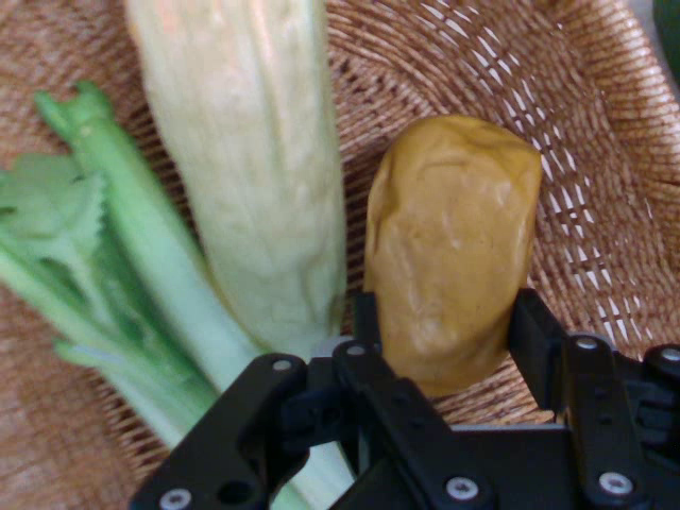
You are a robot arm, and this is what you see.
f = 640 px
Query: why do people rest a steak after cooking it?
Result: resting helps the meat hold onto its juices, so less runs out when you slice it.
Query: How far away from the viewer does point column 418, row 494 sit? No need to be exact.
Result: 10 centimeters.
Query: Tell me how far into the scene the point at column 255, row 180 sits, measured from the camera. No need to be exact.
Result: 18 centimeters.
Query: Guess how far point column 240, row 344 is from the lens. No need to be exact.
Result: 22 centimeters.
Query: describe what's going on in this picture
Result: a black gripper is reaching into a woven basket with its fingers on either side of a smooth, mustard-colored lump. next to that are a long pale oblong item and some green stalks with a bit of leaf.
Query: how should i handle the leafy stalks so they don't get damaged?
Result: hold them gently around the thicker part of the stalks, since squeezing or bending them could snap them or bruise the leaves.
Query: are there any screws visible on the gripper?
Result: yes, there are several silver screws on its black parts.
